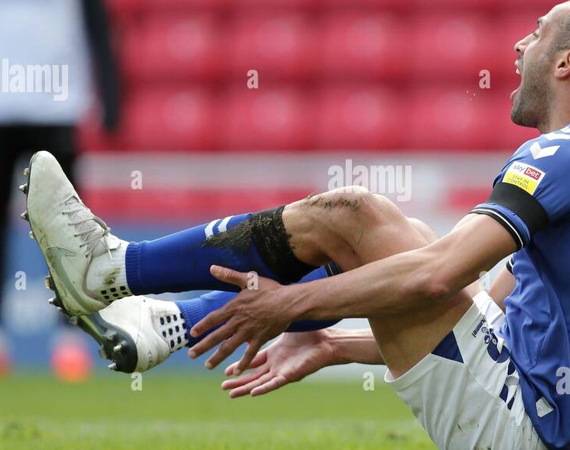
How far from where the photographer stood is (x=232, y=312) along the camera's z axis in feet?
10.4

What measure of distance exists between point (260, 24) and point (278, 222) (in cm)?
852

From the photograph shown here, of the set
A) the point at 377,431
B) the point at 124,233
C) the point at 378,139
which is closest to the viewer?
the point at 377,431

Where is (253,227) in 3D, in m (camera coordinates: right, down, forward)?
(-0.07, 0.01, 3.23)

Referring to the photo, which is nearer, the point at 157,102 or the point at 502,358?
the point at 502,358

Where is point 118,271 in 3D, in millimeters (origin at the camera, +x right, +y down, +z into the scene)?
(-388, 108, 3296)

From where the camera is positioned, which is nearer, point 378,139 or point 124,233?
point 124,233

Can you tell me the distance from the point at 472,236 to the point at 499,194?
0.13 metres

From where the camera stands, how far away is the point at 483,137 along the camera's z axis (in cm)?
1068

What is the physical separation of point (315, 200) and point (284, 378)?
55 centimetres

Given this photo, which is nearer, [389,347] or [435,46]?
[389,347]

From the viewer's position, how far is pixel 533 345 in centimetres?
319

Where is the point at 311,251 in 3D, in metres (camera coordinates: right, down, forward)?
(0.06, 0.06, 3.20)

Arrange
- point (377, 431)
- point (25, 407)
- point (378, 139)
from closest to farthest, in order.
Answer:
point (377, 431)
point (25, 407)
point (378, 139)

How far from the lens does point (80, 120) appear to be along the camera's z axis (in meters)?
7.36

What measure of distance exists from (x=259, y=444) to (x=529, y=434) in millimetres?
1297

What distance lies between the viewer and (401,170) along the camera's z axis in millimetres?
8619

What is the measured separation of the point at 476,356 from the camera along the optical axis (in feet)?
10.4

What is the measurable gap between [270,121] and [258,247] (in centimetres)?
783

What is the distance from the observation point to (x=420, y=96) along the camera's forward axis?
436 inches

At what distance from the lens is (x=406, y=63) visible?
1120 centimetres

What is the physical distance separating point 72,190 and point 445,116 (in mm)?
7626

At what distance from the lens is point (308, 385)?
8.07 m
